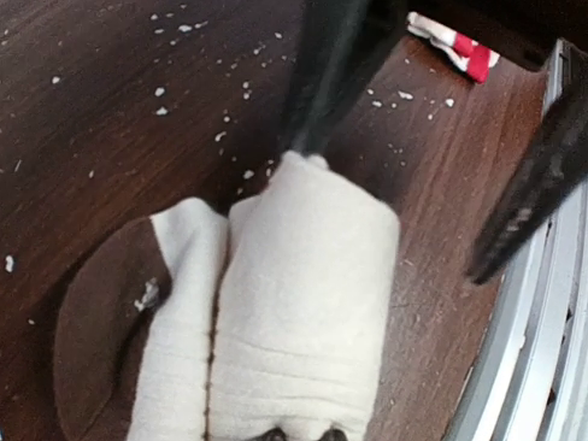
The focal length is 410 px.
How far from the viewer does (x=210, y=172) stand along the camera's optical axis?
13.9cm

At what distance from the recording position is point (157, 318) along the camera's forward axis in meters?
0.10

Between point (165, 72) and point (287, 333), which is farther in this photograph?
point (165, 72)

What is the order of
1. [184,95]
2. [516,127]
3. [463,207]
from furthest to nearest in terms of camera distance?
[516,127] > [463,207] > [184,95]

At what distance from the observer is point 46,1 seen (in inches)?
5.61

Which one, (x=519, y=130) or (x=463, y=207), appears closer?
(x=463, y=207)

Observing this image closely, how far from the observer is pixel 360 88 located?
11.8 cm

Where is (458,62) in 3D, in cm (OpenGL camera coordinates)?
(9.9, 9.7, -22.1)

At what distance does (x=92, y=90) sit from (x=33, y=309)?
0.267ft

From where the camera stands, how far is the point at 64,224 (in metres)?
0.11

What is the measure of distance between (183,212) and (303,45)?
58mm

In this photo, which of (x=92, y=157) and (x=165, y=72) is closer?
(x=92, y=157)

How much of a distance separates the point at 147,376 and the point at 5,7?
0.17m

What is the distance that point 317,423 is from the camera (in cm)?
8.4

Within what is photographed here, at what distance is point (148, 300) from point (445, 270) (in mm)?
116

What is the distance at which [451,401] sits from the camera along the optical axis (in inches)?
5.38

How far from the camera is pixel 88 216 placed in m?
0.12

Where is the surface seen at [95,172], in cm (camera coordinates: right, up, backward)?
(-6.6, 1.6, -12.4)

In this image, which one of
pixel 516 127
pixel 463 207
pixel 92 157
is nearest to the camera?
pixel 92 157

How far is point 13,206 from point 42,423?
0.220ft

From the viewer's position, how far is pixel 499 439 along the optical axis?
13.8 centimetres

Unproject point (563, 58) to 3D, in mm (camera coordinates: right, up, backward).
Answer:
(270, 167, -325)

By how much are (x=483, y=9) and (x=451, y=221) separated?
0.09 metres
